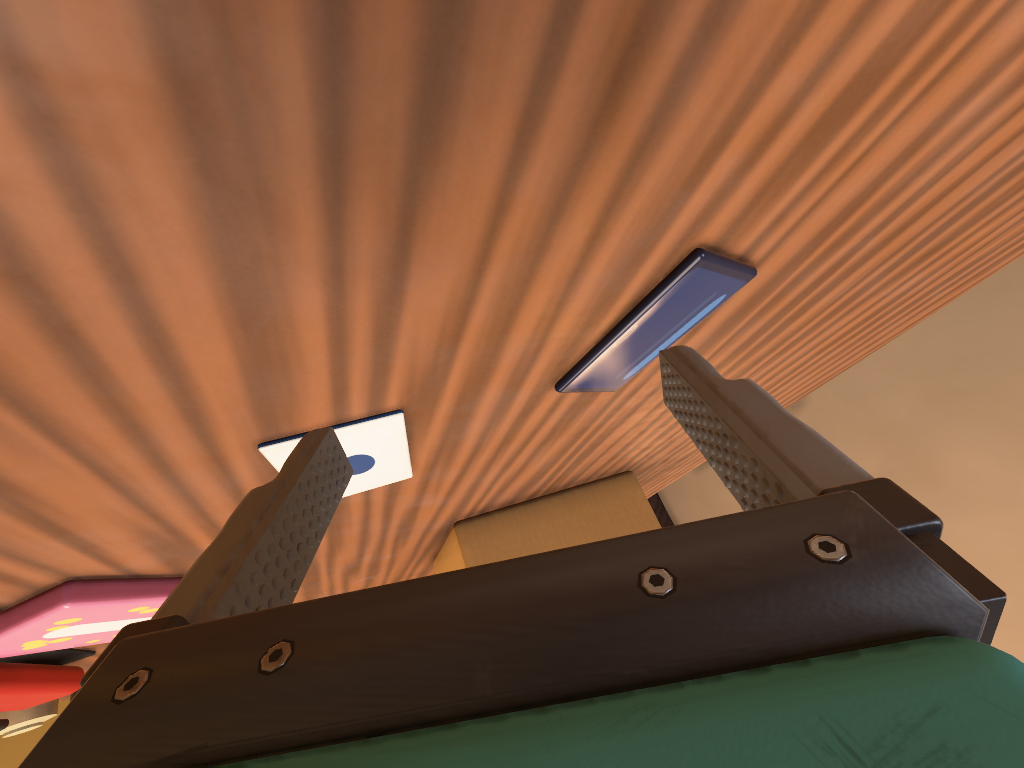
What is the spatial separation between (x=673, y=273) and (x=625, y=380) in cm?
12.5

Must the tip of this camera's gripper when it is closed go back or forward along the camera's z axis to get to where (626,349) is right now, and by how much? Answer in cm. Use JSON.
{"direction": "forward", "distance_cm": 17.3}

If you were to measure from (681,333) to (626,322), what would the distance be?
0.06m

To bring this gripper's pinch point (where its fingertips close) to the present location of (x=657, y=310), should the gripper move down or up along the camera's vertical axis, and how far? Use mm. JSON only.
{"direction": "up", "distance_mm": 58}

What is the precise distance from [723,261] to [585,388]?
0.14 meters

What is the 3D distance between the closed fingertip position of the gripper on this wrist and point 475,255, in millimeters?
87

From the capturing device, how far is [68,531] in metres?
0.29

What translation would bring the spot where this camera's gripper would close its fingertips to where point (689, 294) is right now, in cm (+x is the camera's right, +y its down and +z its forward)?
(11.9, -6.8, 13.5)

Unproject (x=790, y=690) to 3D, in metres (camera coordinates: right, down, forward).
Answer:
(0.026, 0.029, 0.042)

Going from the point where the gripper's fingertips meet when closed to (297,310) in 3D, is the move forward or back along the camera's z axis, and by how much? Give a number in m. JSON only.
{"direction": "forward", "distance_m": 0.043}

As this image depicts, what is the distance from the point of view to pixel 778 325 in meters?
0.42

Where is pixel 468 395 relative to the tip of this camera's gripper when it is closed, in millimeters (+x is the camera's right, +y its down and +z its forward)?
(-27, -2, 167)

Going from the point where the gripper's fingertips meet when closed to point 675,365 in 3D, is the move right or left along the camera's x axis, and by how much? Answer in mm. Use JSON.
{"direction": "right", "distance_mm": 53}

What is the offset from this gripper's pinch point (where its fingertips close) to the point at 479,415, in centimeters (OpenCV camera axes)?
(-2.1, 1.5, 20.3)

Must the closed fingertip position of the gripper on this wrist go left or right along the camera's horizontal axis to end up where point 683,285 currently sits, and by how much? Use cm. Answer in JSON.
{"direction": "right", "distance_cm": 11.0}

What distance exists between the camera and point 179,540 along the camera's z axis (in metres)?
0.36

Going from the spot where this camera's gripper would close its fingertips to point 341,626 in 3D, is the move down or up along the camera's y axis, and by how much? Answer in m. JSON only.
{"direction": "down", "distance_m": 0.023}

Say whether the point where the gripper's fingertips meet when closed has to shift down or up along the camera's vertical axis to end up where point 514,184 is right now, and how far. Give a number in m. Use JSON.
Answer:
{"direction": "up", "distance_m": 0.090}

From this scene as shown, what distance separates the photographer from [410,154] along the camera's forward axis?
0.15m

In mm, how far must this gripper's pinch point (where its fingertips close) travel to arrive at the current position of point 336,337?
110
